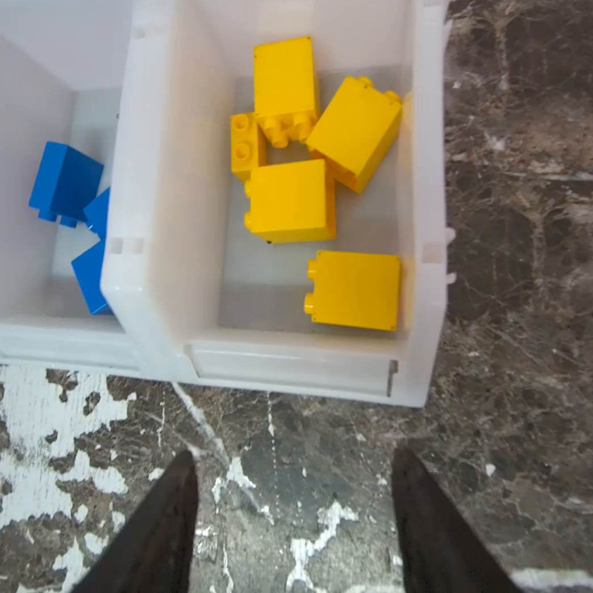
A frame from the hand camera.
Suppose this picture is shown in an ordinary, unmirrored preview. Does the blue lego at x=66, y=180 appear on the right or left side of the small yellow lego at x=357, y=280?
Left.
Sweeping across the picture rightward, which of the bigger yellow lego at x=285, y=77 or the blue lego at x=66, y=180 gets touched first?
The blue lego.
